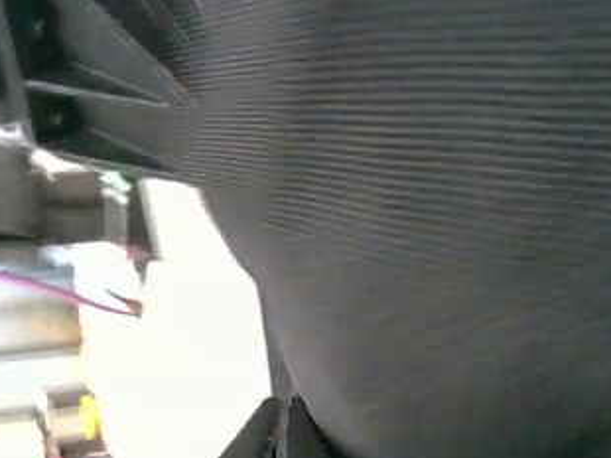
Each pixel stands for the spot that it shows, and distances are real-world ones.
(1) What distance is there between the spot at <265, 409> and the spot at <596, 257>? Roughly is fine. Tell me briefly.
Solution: That's roughly 7 cm.
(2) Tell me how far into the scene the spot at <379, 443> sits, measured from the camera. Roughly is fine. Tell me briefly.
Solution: 10 cm from the camera.
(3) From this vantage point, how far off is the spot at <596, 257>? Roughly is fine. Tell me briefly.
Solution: It's roughly 8 cm from the lens.
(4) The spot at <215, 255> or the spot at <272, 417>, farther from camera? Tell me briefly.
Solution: It's the spot at <215, 255>.
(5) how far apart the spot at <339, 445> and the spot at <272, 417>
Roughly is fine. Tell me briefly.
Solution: Somewhere around 2 cm.
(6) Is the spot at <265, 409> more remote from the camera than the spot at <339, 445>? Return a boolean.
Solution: True
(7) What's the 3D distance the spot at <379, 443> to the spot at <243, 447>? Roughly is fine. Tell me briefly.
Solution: Close to 2 cm.
